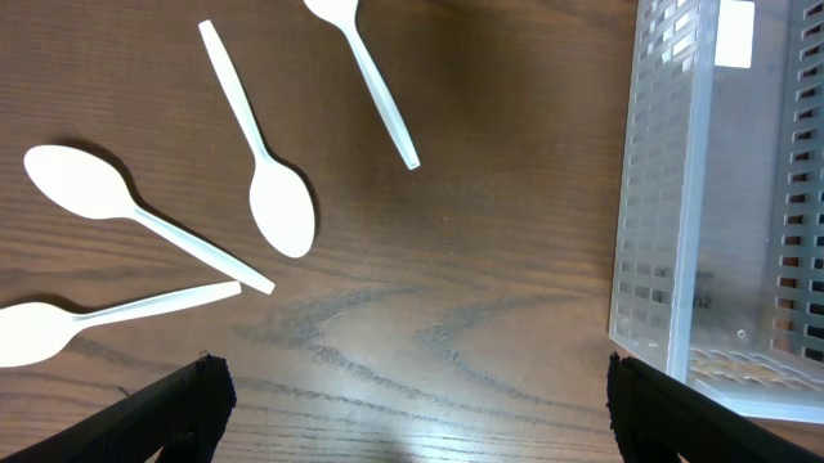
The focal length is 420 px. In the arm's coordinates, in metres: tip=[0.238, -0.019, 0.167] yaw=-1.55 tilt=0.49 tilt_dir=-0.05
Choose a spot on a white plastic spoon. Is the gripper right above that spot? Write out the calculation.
White plastic spoon: pixel (39, 327)
Going straight down, the gripper lands at: (405, 291)
Error right in the picture ≈ -0.239 m
Error up in the picture ≈ -0.025 m
Picture right, in the arm's axes = (cos(yaw), sin(yaw)) = (cos(-1.55), sin(-1.55)) = (0.021, -1.000)
Picture up, in the arm's axes = (-sin(yaw), cos(yaw)) = (1.000, 0.021)
Move = error right × picture right + error up × picture up = -0.239 × (0.021, -1.000) + (-0.025) × (1.000, 0.021) = (-0.030, 0.238) m
Goal = tip + move = (0.238, -0.019) + (-0.030, 0.238) = (0.208, 0.219) m
Distance to move = √((-0.030)² + 0.238²) = 0.240 m
Lined up (within 0.02 m)? 0.240 ≥ 0.02, so no
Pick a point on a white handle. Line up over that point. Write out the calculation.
White handle: pixel (189, 243)
Going straight down, the gripper lands at: (405, 291)
Error right in the picture ≈ -0.142 m
Error up in the picture ≈ 0.031 m
Picture right, in the arm's axes = (cos(yaw), sin(yaw)) = (cos(-1.55), sin(-1.55)) = (0.021, -1.000)
Picture up, in the arm's axes = (-sin(yaw), cos(yaw)) = (1.000, 0.021)
Move = error right × picture right + error up × picture up = -0.142 × (0.021, -1.000) + 0.031 × (1.000, 0.021) = (0.028, 0.143) m
Goal = tip + move = (0.238, -0.019) + (0.028, 0.143) = (0.266, 0.124) m
Distance to move = √(0.028² + 0.143²) = 0.146 m
Lined up already (within 0.02 m)? 0.146 ≥ 0.02, so no
